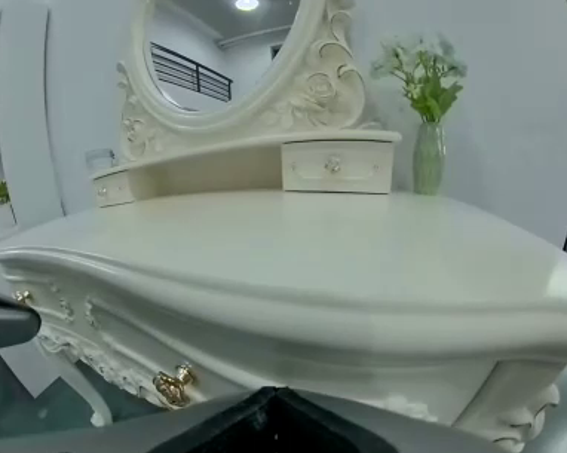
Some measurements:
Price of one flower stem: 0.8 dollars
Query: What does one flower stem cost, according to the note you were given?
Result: One flower stem costs 0.8 dollars.
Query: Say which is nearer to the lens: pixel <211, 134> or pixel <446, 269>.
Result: Pixel <446, 269>.
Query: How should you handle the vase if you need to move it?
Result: Grip it gently around its body and keep it upright so that it doesn't tip over or break.
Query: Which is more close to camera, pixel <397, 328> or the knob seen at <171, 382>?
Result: Pixel <397, 328>.
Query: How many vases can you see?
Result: One vase.
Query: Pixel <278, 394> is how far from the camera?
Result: 3.2 inches.
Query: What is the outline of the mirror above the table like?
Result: It has a rounded, oval outline.
